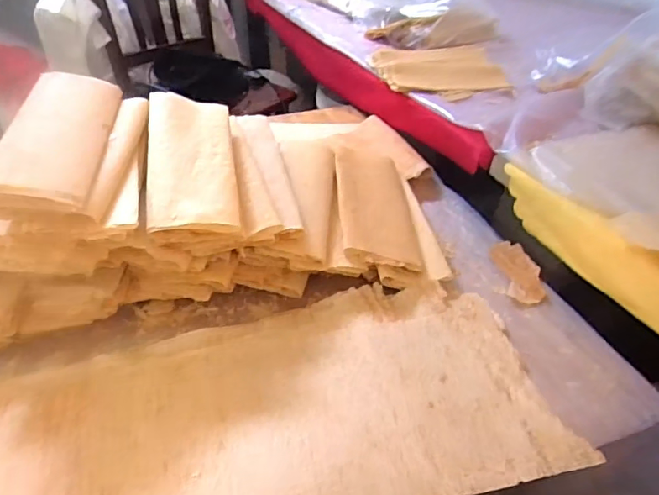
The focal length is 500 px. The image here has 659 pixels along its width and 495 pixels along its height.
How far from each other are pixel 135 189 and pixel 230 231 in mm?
126

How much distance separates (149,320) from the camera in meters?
0.70

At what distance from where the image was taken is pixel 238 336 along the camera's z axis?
0.66m

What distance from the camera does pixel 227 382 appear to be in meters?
0.59

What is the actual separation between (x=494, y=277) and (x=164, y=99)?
0.56 meters

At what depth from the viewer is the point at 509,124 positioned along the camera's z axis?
87.6 cm

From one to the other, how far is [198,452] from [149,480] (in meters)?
0.05

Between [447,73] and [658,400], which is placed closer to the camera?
[658,400]

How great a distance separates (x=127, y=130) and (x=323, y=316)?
0.37m

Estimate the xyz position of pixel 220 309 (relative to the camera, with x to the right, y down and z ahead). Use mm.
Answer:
(-156, 89, 723)

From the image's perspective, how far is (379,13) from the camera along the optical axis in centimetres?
141.5

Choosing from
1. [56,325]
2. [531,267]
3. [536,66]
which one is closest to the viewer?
[56,325]

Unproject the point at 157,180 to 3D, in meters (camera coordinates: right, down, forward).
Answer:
(-0.219, -0.086, 0.644)

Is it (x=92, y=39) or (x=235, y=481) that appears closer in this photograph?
(x=235, y=481)

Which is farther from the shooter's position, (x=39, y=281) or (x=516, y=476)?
(x=39, y=281)

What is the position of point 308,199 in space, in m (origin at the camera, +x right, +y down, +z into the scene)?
(-0.032, -0.073, 0.771)

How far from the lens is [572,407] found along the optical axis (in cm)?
59.4

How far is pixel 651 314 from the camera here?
61.0 cm

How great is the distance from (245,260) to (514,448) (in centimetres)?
40.6

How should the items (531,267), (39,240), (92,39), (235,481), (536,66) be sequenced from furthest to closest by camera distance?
(92,39)
(536,66)
(531,267)
(39,240)
(235,481)

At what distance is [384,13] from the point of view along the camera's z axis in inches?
55.03

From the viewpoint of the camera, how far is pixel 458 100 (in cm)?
102.5

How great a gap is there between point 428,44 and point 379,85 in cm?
18.1
